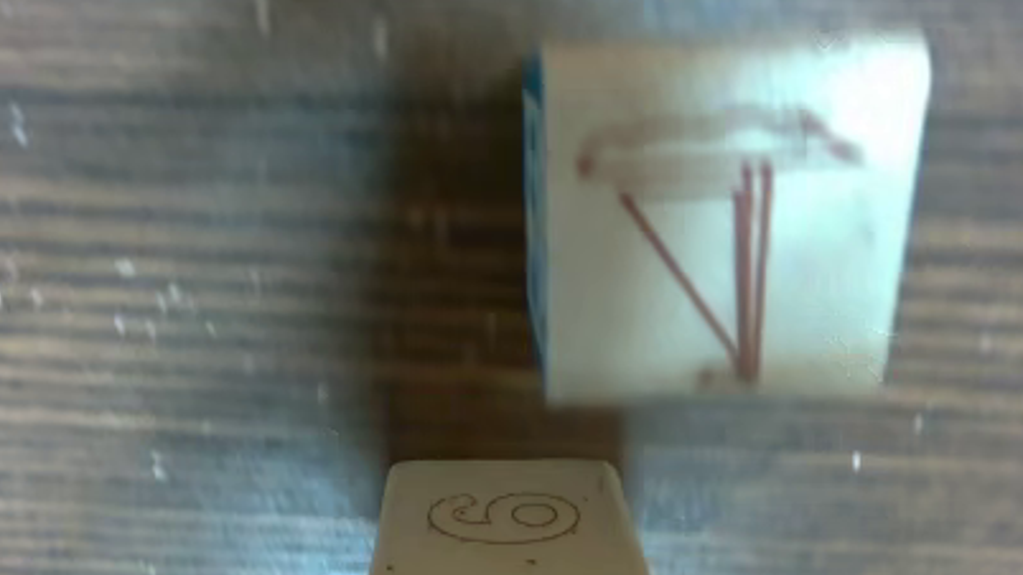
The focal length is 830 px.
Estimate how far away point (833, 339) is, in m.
0.07
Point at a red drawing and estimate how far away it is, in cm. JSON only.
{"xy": [670, 159], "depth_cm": 6.6}
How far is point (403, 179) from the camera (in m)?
0.10
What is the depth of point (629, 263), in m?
0.07
